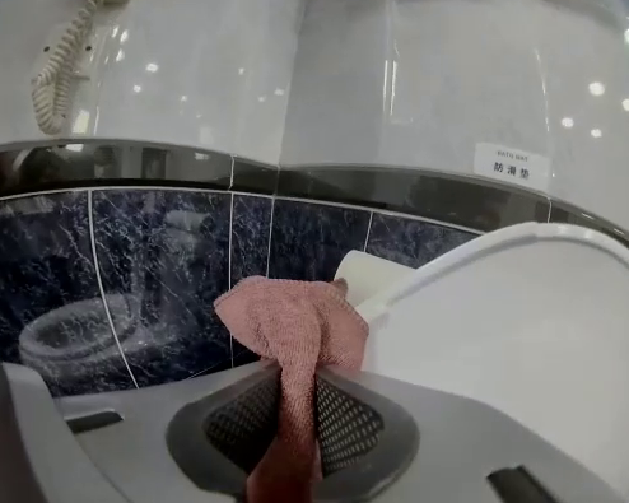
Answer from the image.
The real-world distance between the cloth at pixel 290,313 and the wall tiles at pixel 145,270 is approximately 283 mm.
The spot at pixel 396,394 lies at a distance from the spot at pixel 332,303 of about 60 mm.
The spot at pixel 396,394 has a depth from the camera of 62 mm.
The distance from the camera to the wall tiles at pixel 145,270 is 236 mm.
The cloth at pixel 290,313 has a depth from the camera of 102 mm.
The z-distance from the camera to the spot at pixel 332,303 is 112 mm.
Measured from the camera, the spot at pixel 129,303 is 219 mm away.
